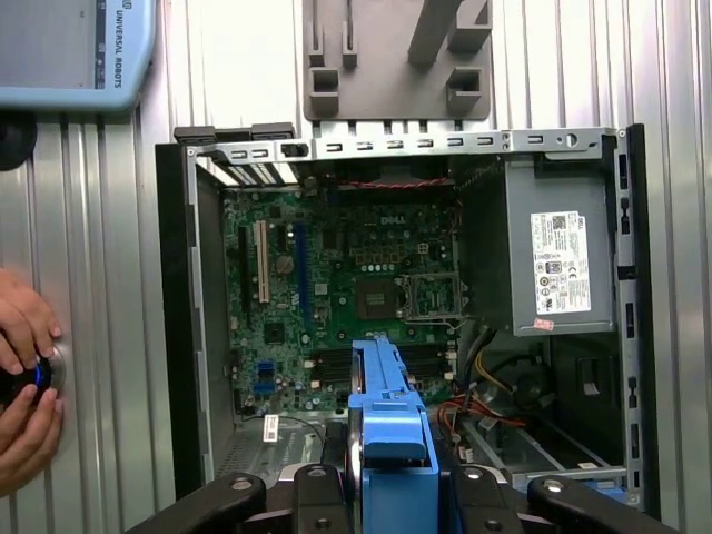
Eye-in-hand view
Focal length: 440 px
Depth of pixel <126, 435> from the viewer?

48.7 centimetres.

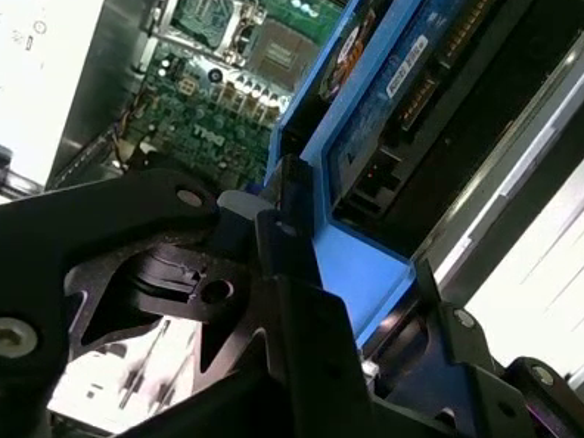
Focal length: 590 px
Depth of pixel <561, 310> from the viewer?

55.8 centimetres.

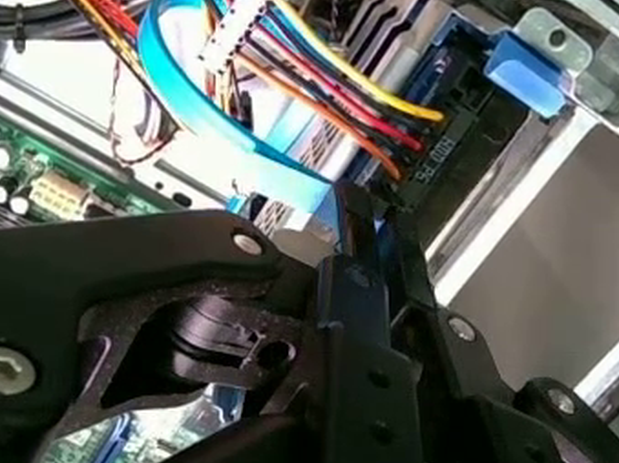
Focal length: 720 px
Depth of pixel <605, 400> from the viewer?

17.1 centimetres.

